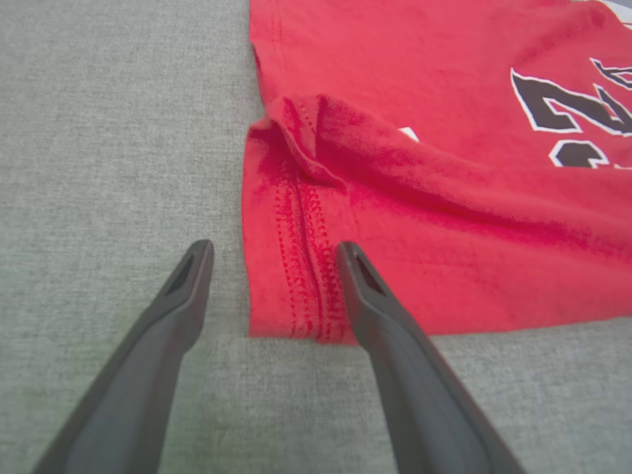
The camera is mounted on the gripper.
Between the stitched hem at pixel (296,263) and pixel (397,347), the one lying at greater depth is the stitched hem at pixel (296,263).
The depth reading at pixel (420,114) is 15.9cm.
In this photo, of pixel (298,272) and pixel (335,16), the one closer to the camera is pixel (298,272).
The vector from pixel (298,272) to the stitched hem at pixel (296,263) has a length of 0.3cm.
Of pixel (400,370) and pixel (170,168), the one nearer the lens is pixel (400,370).
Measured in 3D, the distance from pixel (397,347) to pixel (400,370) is 0.5cm.
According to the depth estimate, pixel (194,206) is 11.7cm from the camera.
